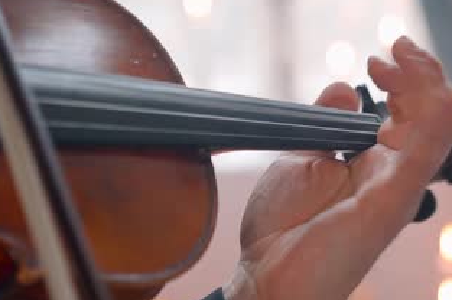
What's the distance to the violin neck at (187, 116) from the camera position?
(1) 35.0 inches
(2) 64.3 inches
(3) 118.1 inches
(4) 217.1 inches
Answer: 1
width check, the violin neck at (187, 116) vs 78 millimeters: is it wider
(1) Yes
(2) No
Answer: 2
